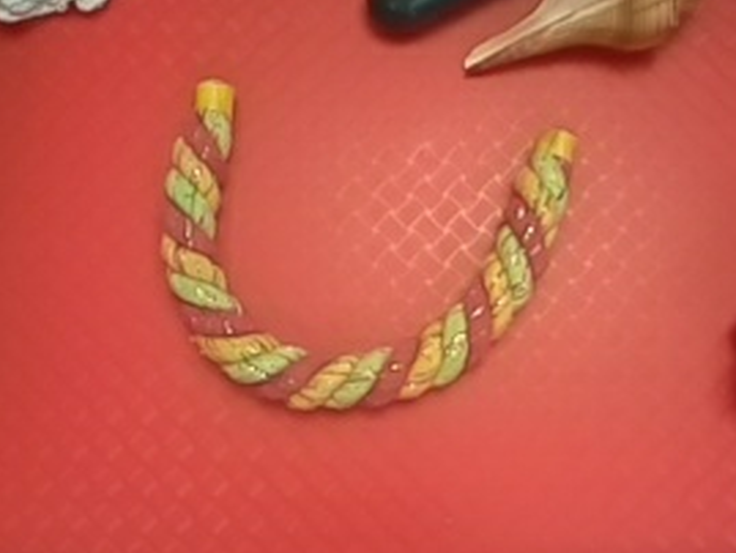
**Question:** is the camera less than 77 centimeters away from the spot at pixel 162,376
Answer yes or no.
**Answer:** yes

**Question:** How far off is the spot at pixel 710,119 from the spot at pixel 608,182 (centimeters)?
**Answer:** around 4.3 centimeters

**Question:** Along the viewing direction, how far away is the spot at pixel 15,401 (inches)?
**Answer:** around 12.6 inches

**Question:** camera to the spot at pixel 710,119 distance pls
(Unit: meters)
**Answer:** around 0.312 meters

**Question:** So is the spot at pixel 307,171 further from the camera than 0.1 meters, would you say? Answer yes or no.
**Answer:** yes

